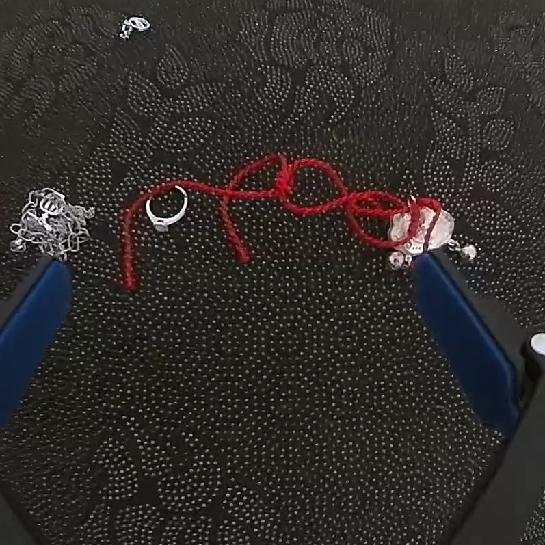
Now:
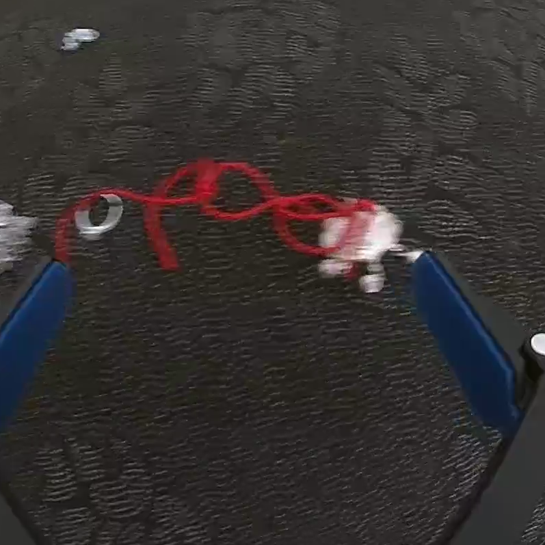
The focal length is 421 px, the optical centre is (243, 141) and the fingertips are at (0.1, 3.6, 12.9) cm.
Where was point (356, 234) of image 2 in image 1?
[418, 229]
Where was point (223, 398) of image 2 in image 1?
[293, 386]
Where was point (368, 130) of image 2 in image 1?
[420, 134]
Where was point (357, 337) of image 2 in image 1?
[418, 325]
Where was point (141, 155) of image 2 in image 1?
[205, 148]
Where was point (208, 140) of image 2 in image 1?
[272, 136]
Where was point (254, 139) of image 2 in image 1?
[317, 137]
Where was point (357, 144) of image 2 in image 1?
[411, 146]
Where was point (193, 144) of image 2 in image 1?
[258, 139]
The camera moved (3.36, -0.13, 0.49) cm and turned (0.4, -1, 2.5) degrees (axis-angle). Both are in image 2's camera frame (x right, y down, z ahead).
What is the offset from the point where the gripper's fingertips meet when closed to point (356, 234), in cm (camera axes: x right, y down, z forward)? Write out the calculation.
In image 1: (418, 229)
Lens distortion: too large to triangulate
Depth: about 16.2 cm
Right of the camera: about 4.6 cm
Down from the camera: about 3.7 cm
Offset = (right, down, depth) - fingertips = (4.6, 3.7, 16.2) - (0.1, 3.6, 12.9) = (4.5, 0.1, 3.3) cm
Between the fingers? no
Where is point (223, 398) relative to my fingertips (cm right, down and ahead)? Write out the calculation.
In image 1: (293, 386)
Lens distortion: too large to triangulate
Depth: about 13.4 cm
Right of the camera: about -0.7 cm
Down from the camera: about 9.4 cm
Offset = (right, down, depth) - fingertips = (-0.7, 9.4, 13.4) - (0.1, 3.6, 12.9) = (-0.8, 5.8, 0.5) cm
Between the fingers? no
